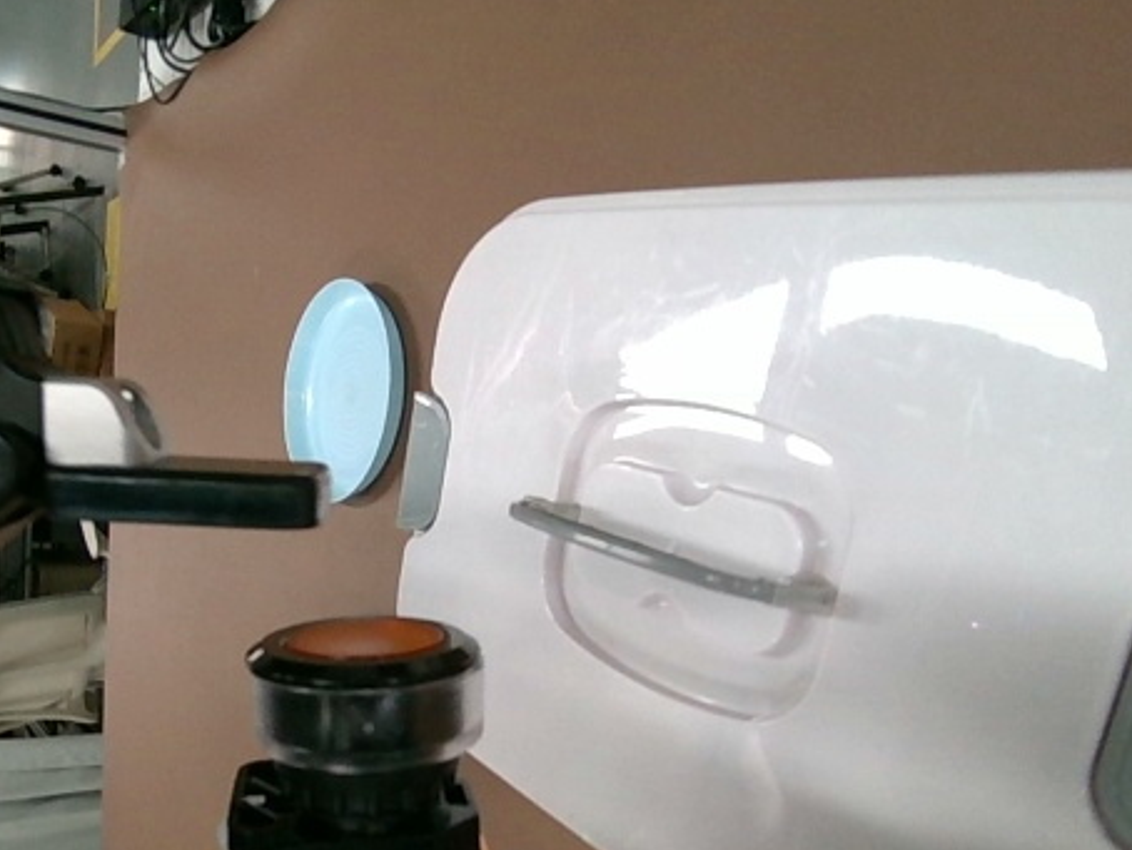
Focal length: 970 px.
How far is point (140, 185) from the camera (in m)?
1.299
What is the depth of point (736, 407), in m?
0.311
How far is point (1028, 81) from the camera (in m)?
0.378
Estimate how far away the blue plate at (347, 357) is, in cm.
80.0
